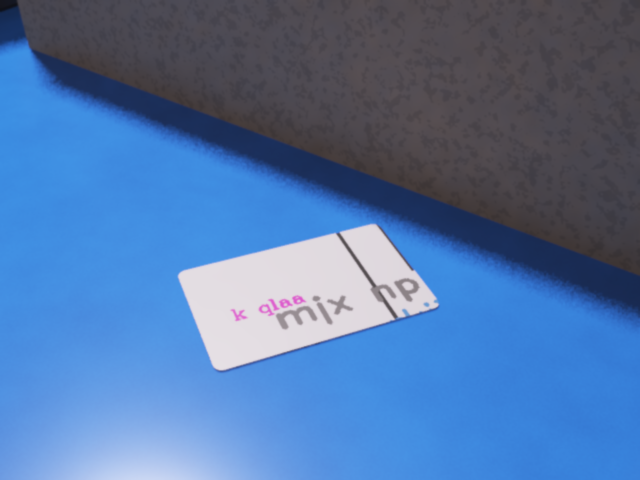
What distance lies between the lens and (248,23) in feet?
1.094

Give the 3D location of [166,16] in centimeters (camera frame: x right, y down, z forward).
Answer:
(-7.5, -11.0, 36.1)

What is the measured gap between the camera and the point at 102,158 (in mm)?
348

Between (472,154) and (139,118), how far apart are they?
6.89 inches

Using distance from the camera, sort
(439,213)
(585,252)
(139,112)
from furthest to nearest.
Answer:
(139,112)
(439,213)
(585,252)

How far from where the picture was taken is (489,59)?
27.5 cm

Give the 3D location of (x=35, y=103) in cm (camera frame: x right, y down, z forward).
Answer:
(-15.0, -7.2, 38.9)

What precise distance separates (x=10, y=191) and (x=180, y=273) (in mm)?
100

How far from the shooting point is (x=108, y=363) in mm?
248

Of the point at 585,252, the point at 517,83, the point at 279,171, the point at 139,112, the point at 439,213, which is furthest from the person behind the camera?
the point at 139,112

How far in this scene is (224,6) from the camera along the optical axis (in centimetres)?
33.6

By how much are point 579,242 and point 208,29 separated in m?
0.194

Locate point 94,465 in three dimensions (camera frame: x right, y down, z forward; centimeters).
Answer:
(-6.7, 6.7, 21.7)

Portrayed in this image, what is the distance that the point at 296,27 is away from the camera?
1.046 feet

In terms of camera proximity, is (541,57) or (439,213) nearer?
(541,57)

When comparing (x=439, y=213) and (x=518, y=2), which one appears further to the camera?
(x=439, y=213)

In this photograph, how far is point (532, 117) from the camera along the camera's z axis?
0.277m

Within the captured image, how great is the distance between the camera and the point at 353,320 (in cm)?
26.4

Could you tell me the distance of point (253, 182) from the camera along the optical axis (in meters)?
0.333

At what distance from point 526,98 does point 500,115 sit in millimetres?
13

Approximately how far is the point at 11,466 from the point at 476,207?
0.202m

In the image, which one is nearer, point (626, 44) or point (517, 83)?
point (626, 44)

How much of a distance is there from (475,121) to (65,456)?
19.2cm
